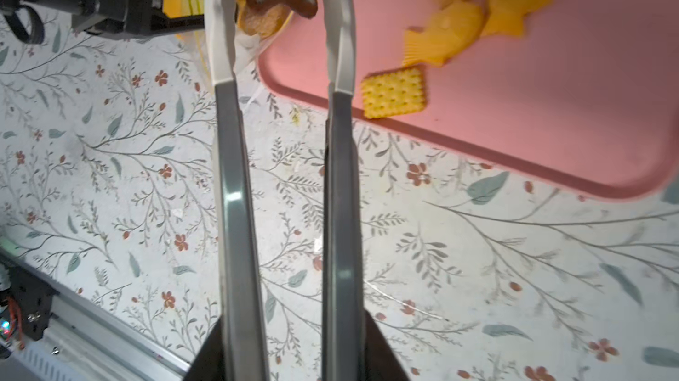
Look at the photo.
> What left/right and up/down correction puts the pink tray at (578, 103) dead ahead of the jaws?
Right: 192 millimetres, then up: 20 millimetres
